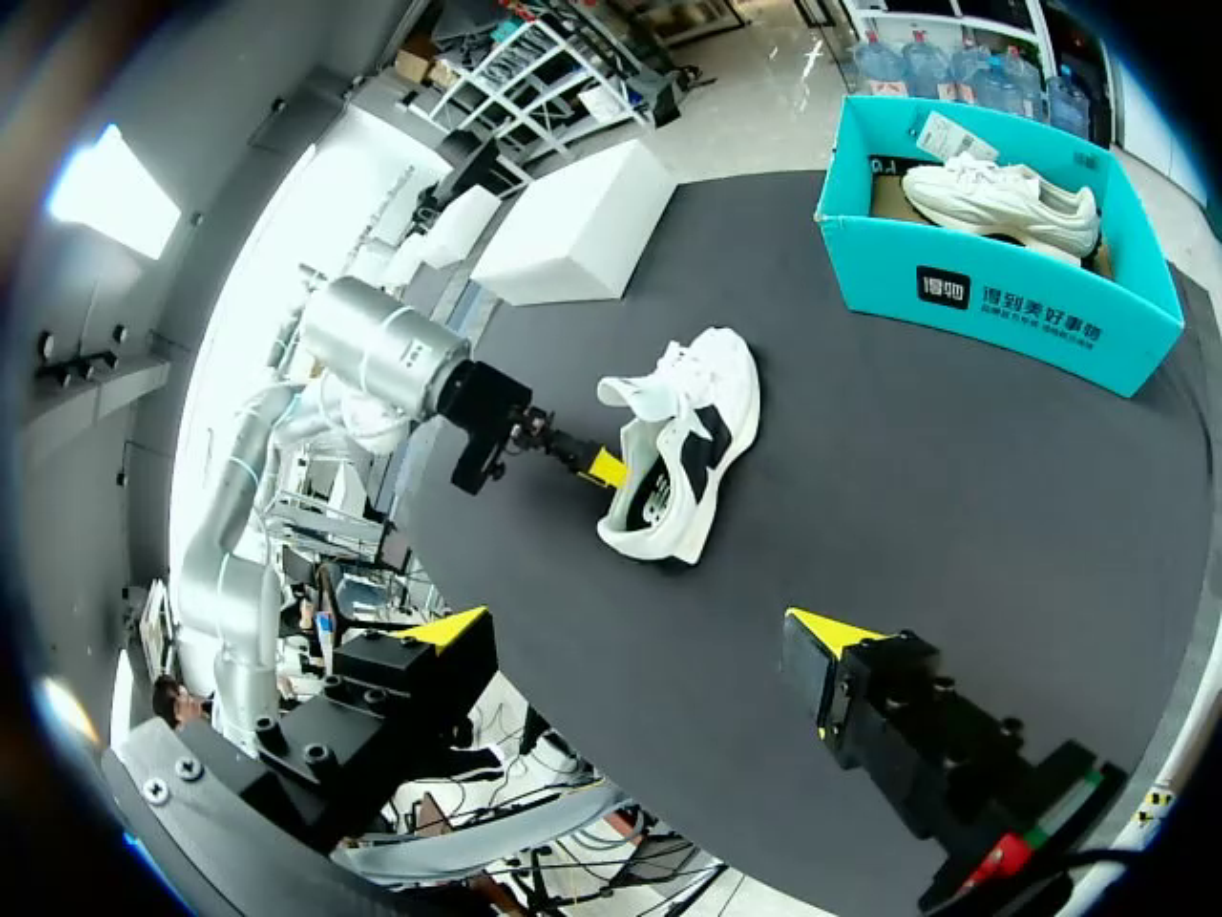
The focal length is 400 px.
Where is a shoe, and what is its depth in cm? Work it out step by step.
Position in the image: (694, 405)
Edges: (678, 346), (678, 558)
Size in pixels = 558 − 346 = 212 px
True size ≈ 24.2 cm
Distance = focal length × true size ÷ size in pixels = 400 × 24.2 ÷ 212 = 45.7 cm
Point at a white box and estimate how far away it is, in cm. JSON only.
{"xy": [569, 243], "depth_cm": 55.2}
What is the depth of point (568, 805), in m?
0.737
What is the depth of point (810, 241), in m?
0.465
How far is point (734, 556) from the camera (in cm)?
43.0
